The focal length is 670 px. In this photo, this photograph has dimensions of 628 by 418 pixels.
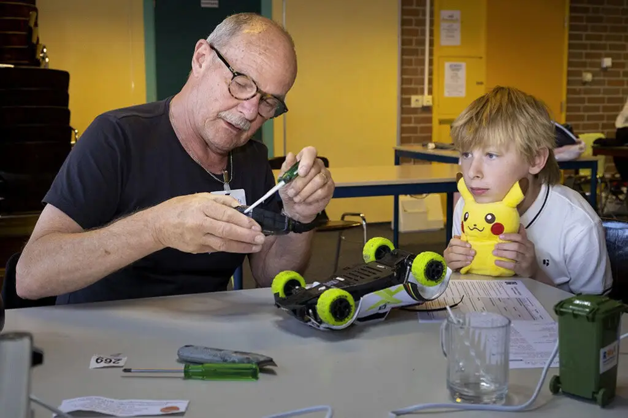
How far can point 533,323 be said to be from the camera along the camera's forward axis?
1262 millimetres

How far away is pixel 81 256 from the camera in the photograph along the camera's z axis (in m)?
1.33

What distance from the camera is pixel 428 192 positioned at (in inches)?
147

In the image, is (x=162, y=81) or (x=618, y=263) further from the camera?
(x=162, y=81)

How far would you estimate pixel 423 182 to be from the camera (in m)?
3.69

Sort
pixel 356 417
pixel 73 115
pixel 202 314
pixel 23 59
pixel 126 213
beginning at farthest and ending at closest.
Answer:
pixel 73 115 → pixel 23 59 → pixel 126 213 → pixel 202 314 → pixel 356 417

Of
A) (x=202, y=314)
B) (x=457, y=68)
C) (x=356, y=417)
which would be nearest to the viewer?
(x=356, y=417)

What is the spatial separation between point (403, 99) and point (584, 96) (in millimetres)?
2199

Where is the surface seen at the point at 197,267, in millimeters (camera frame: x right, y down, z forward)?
(-298, 150, 1708)

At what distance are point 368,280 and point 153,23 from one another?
5.13 m

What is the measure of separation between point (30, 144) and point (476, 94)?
450cm

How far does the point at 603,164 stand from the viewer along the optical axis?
7164 millimetres

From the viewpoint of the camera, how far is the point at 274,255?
177 cm

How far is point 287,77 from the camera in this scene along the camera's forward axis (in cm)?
166

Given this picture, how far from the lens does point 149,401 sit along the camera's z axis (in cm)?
93

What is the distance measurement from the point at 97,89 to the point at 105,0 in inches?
29.2

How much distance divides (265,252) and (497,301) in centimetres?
64

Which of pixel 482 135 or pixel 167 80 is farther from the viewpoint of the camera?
pixel 167 80

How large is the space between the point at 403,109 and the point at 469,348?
5863 mm

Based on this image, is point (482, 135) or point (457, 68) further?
point (457, 68)

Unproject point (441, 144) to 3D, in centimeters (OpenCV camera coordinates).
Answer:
(101, -51, 528)

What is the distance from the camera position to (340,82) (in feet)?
21.1

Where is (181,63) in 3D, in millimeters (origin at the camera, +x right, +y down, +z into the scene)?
(-1166, -1282, 5910)
